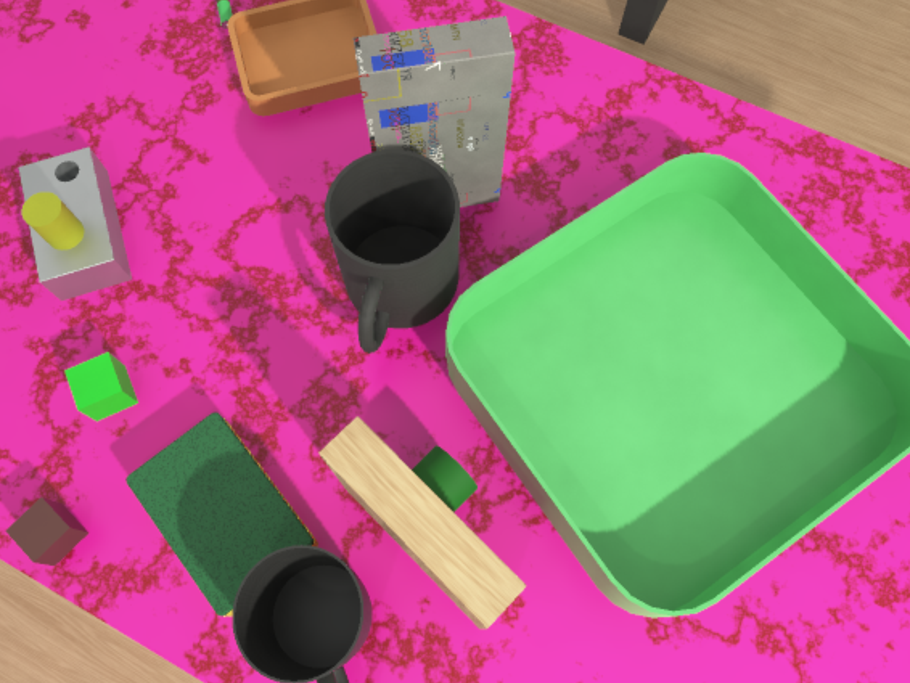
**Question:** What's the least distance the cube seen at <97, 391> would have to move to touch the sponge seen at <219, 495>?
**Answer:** Around 1.9 inches

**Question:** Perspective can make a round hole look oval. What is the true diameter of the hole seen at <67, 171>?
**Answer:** Around 0.7 inches

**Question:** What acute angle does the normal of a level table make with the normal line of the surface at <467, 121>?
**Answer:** Around 90°

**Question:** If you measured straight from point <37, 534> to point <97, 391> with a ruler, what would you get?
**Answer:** Around 3.8 inches

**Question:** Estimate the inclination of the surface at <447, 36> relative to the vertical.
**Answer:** Around 90°

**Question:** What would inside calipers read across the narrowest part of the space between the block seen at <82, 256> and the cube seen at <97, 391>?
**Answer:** Around 2.5 inches

